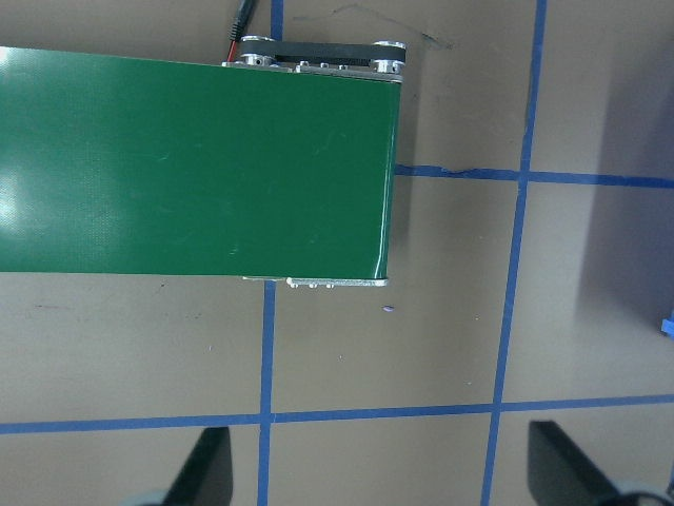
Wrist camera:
Pixel (47, 64) vs pixel (532, 393): is the first one nearer the camera?
=> Yes
What's the z-distance of pixel (71, 122) from the camera? A rough figure will do. Spell it out.
=> Thirty-three centimetres
Distance, pixel (302, 255) to pixel (451, 309)? A rough figure will do. Spell it out.
=> Eighteen centimetres
Which is farther away in this picture, pixel (451, 309) or pixel (302, 255)?
=> Pixel (451, 309)
In the actual world, pixel (532, 393) is how far from pixel (368, 218)? A rough figure will do. Spell it out.
=> Twenty-nine centimetres
what is distance between pixel (47, 64) and pixel (71, 122)
A rough figure will do. Spell it out.
=> Four centimetres
Pixel (368, 218) is how far from the camera? A rough figure will do. Spell it out.
=> Thirty-seven centimetres
